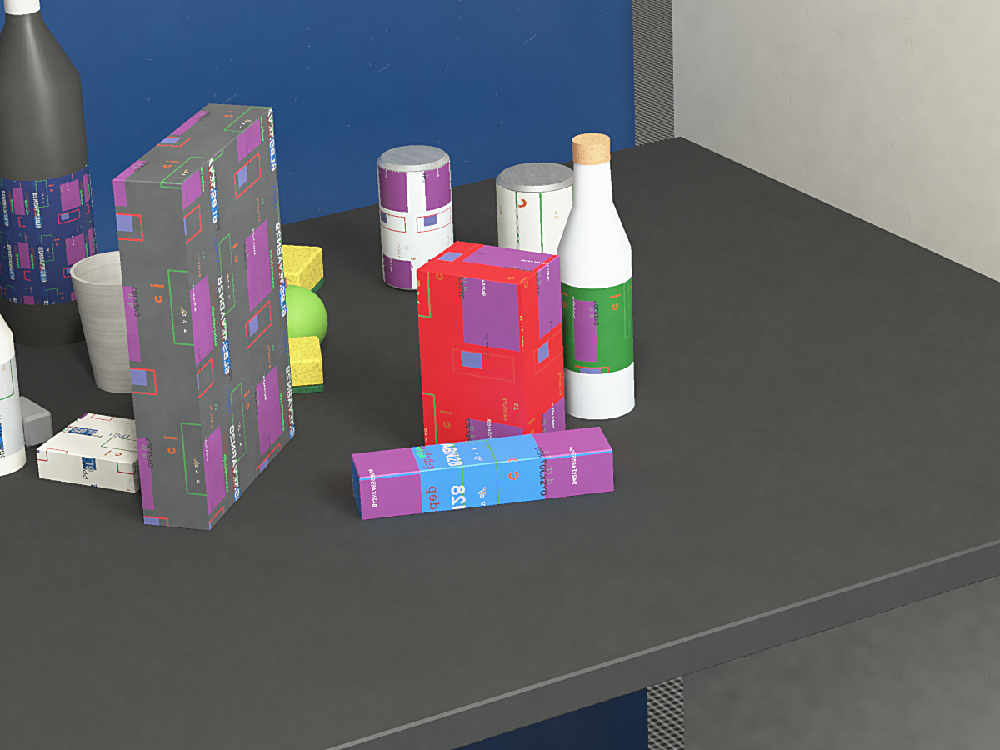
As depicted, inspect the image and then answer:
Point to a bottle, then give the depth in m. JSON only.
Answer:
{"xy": [596, 291], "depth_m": 2.415}

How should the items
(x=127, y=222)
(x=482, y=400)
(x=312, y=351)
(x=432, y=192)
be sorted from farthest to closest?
(x=432, y=192) > (x=312, y=351) > (x=482, y=400) > (x=127, y=222)

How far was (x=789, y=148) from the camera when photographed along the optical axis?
296.1 centimetres

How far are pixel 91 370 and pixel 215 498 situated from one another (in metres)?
0.347

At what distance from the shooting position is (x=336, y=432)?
8.052ft

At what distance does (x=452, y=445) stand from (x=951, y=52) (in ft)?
2.200

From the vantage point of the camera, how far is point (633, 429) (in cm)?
243.6

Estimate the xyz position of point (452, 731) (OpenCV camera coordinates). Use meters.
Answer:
(-0.032, 0.240, 2.018)

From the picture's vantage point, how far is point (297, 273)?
2700 mm

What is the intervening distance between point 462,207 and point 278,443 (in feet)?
1.956

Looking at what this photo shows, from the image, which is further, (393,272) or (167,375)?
(393,272)

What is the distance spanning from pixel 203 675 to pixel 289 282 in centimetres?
69.4

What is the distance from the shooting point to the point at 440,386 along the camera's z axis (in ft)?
7.766

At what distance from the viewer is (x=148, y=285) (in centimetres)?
222.1

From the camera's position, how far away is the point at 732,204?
2.932 meters

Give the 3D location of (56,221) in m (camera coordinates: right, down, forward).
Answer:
(-0.386, -0.134, 2.611)

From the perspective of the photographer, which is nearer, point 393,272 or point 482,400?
point 482,400

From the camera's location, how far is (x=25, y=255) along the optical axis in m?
2.621
